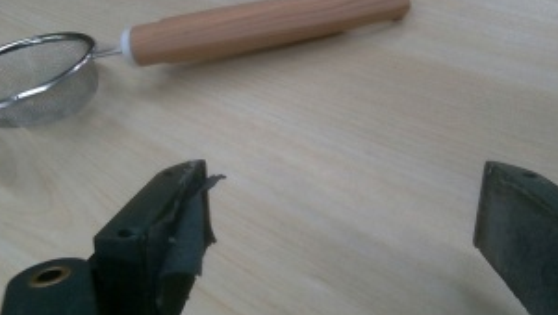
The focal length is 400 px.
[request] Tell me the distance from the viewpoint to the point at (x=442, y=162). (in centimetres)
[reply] 13.9 centimetres
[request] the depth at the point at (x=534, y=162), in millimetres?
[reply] 130 millimetres
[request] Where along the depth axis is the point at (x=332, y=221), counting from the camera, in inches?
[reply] 5.5 inches
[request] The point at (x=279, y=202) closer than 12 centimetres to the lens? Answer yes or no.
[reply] no
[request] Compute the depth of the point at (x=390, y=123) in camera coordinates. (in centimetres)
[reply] 15.1 centimetres
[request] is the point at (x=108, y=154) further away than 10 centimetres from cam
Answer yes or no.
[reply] yes
